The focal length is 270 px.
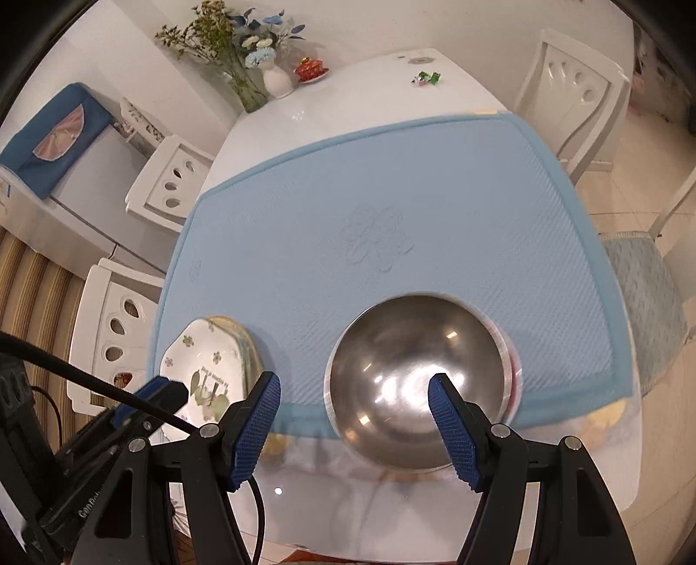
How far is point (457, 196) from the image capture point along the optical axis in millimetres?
311

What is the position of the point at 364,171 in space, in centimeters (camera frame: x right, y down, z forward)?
(2.2, -21.7, 38.3)

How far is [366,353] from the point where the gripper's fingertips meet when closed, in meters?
0.059

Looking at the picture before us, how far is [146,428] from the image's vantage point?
110 millimetres

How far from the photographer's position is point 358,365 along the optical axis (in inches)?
7.32

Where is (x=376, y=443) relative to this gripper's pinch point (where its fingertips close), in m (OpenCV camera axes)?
(0.016, 0.054, 0.033)

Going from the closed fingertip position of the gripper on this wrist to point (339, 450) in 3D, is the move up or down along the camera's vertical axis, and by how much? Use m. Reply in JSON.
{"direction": "down", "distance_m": 0.114}

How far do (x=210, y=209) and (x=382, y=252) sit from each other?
16.95 inches

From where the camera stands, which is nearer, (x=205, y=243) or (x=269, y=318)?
(x=269, y=318)

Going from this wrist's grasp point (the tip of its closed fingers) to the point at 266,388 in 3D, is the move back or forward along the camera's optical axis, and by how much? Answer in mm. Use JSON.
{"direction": "back", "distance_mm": 27}

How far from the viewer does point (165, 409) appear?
128mm

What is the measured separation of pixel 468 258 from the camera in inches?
10.96

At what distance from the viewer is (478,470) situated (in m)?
0.062

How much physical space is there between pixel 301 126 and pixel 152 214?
457mm

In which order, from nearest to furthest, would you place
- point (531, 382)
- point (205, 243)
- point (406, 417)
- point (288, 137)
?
1. point (406, 417)
2. point (531, 382)
3. point (205, 243)
4. point (288, 137)

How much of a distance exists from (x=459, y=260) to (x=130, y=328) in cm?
67.6

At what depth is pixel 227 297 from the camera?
38.7 cm

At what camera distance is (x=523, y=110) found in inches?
21.93

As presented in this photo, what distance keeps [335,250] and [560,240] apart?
29.2 cm

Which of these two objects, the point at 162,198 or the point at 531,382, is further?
the point at 162,198

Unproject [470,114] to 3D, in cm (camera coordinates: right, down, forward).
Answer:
(22.4, -36.3, 36.5)

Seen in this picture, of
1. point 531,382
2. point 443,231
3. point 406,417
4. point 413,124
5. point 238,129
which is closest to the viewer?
point 406,417

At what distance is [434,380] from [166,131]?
1161mm

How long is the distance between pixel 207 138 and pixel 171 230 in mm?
458

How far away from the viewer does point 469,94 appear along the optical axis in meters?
0.405

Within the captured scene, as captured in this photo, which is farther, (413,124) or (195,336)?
(413,124)

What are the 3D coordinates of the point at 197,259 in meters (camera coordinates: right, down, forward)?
(-0.302, -0.097, 0.460)
